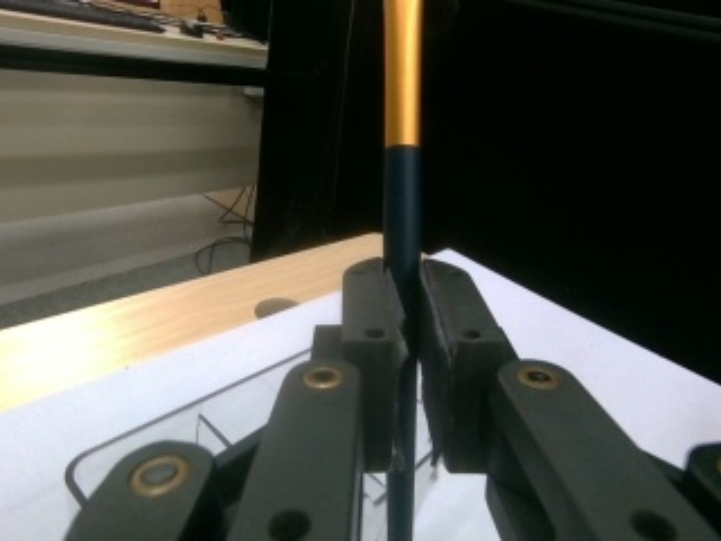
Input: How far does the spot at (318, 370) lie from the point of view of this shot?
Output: 72 millimetres
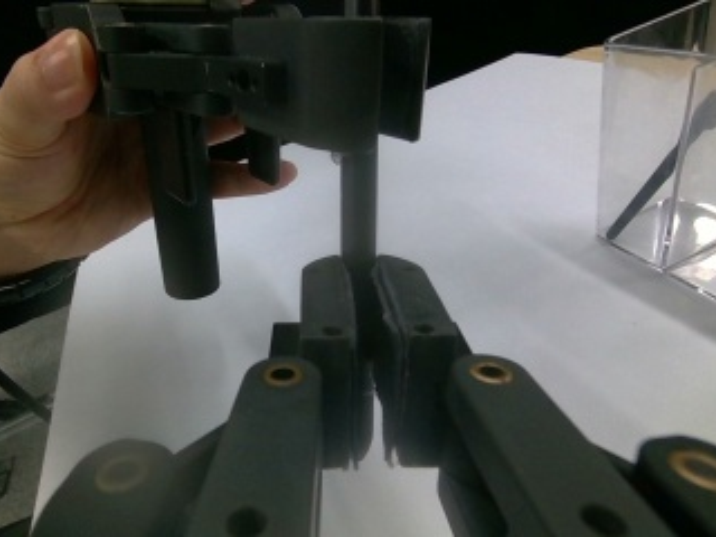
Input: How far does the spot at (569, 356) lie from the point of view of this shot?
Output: 210 millimetres
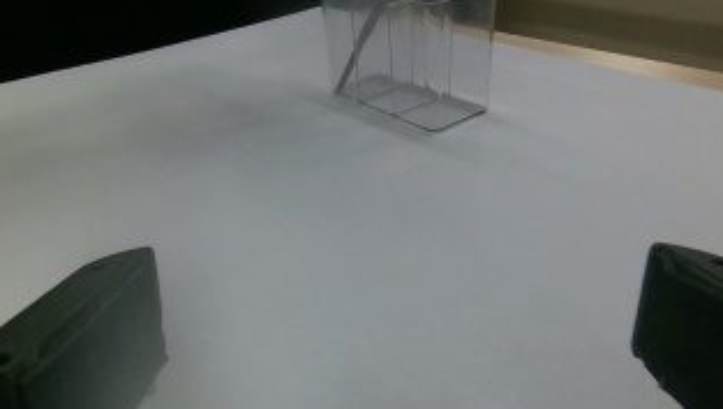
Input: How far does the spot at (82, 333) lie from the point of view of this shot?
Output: 64 millimetres
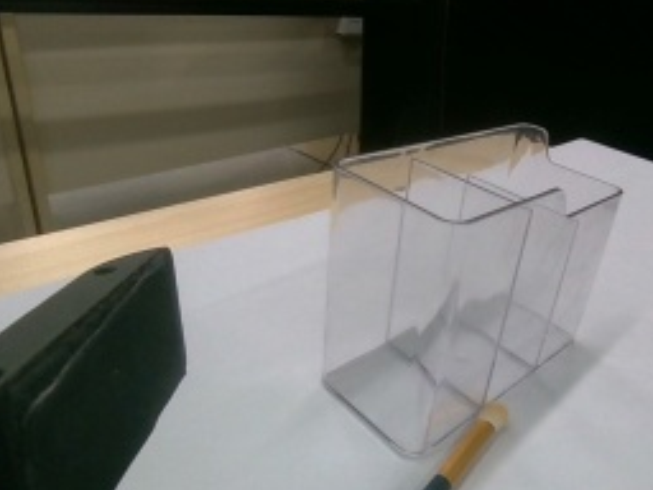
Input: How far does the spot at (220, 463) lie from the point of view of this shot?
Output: 208 millimetres
